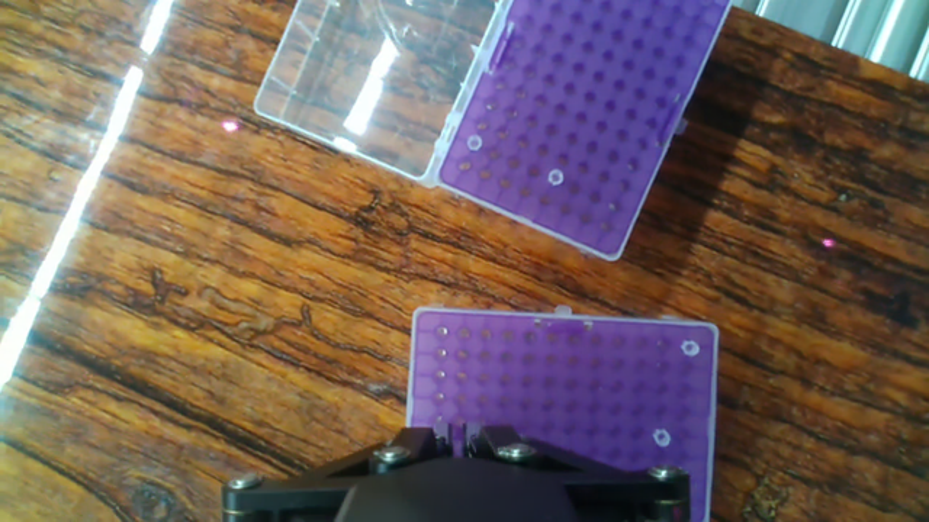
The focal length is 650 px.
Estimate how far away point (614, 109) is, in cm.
26.3
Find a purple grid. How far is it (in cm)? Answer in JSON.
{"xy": [591, 382], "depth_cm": 26.7}
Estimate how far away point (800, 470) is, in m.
0.30
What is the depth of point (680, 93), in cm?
26.3
